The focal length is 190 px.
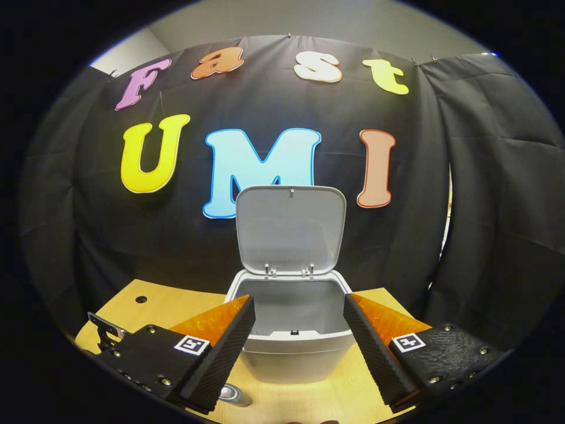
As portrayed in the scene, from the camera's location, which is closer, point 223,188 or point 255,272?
point 255,272

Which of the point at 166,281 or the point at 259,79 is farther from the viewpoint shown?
the point at 166,281

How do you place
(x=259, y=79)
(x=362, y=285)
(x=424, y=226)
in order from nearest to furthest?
1. (x=259, y=79)
2. (x=424, y=226)
3. (x=362, y=285)

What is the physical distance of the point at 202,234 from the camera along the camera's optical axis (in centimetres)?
56.2

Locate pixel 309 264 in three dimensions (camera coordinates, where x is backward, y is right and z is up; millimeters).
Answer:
(-345, 50, -114)

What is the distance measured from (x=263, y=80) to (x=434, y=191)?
2.531 feet

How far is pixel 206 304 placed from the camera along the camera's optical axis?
54.8cm

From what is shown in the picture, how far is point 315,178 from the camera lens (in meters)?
0.532

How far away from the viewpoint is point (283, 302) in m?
0.369

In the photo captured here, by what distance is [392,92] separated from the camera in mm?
515

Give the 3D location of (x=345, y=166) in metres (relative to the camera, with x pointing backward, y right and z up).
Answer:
(-0.542, 0.191, 0.160)

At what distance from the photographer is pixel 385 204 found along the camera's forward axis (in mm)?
594

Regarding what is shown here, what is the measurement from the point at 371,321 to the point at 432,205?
71.3 cm

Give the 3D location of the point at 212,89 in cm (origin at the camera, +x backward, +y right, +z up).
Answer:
(-49.2, -25.3, 47.9)

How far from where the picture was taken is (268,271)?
0.349 metres

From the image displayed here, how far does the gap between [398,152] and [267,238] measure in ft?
1.904

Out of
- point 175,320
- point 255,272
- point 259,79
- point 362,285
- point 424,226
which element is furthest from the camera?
point 362,285

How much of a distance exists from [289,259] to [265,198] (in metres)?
0.138

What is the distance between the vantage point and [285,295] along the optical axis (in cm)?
35.9

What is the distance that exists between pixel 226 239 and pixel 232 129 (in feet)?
1.239

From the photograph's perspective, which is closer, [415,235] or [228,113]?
[228,113]

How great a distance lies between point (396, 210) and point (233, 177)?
0.572m

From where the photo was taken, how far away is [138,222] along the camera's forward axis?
547 mm
